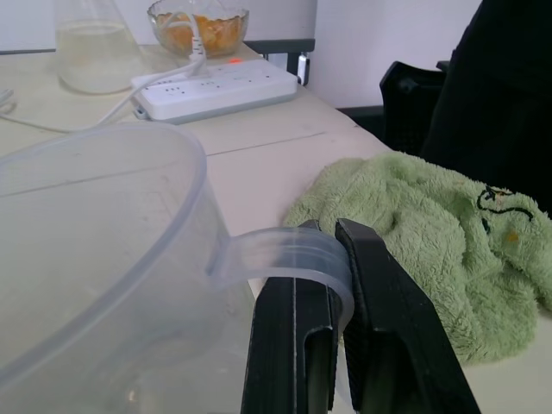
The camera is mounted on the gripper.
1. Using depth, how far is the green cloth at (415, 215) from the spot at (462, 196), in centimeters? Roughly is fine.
It comes to 4 centimeters.
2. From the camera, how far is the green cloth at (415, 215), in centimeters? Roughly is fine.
Approximately 19 centimeters.
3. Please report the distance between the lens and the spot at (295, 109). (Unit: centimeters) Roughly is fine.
It's roughly 42 centimeters from the lens.
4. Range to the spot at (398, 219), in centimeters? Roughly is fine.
Close to 19 centimeters.
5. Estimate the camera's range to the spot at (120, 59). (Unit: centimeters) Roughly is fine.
I'd estimate 43 centimeters.
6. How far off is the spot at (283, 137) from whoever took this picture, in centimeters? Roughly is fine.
The camera is 36 centimeters from the spot at (283, 137).
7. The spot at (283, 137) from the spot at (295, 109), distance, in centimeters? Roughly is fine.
I get 8 centimeters.
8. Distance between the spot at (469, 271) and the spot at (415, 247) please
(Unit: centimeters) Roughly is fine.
About 4 centimeters.
